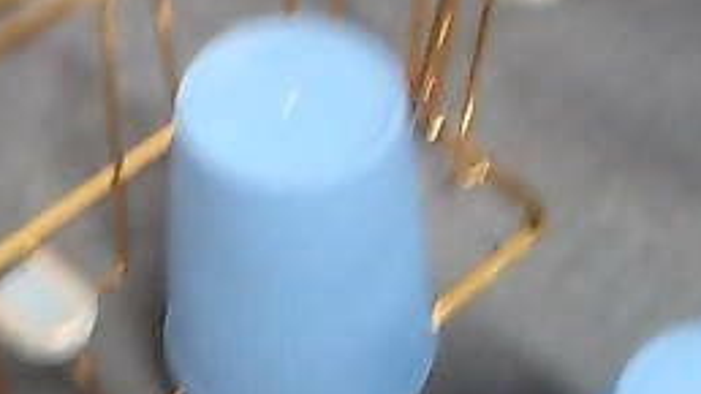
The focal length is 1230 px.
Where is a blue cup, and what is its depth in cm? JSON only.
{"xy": [297, 332], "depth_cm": 31.4}
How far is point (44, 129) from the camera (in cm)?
48.7
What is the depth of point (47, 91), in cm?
49.9
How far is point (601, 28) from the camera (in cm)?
51.0
